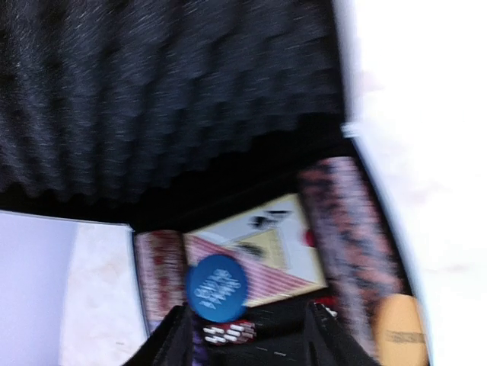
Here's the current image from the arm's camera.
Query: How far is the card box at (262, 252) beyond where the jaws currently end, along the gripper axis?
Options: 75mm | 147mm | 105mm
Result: 75mm
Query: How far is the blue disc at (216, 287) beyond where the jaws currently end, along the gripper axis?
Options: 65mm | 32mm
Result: 65mm
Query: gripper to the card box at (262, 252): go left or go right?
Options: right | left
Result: right
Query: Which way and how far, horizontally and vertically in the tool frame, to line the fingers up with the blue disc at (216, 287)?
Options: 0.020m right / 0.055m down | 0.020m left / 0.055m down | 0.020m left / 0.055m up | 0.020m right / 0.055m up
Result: 0.020m left / 0.055m down
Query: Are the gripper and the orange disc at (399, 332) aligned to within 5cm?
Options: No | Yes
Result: No
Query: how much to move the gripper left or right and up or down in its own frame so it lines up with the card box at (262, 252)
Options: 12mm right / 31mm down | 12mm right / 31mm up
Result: 12mm right / 31mm down
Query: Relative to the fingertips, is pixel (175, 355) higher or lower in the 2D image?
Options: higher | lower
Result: lower
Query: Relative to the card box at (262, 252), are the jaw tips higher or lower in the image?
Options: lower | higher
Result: lower
